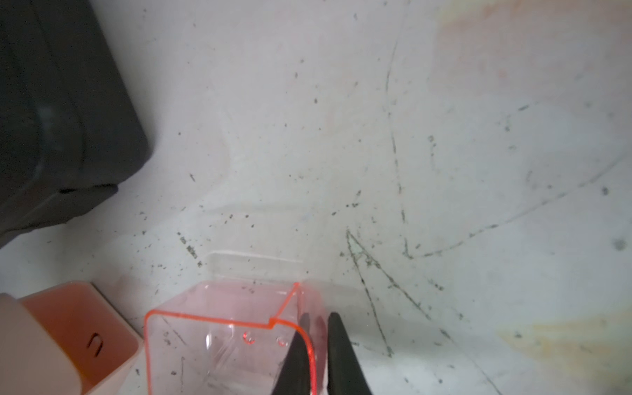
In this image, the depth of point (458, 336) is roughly 90mm.
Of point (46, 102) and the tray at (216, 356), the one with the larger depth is the tray at (216, 356).
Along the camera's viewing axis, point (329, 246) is 99mm out.
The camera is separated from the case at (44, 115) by 72mm.
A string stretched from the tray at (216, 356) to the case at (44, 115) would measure 113mm.
